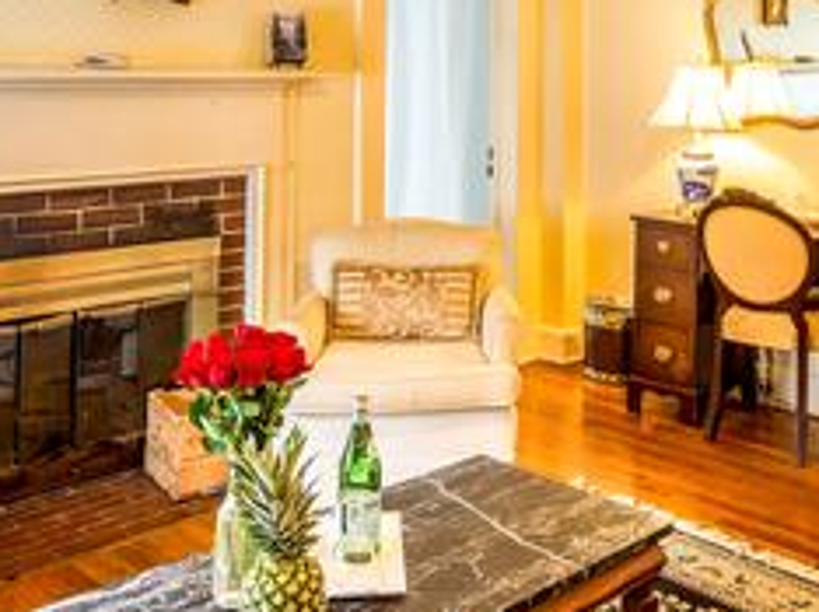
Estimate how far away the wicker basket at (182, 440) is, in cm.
418.0
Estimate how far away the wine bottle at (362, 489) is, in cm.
230.7
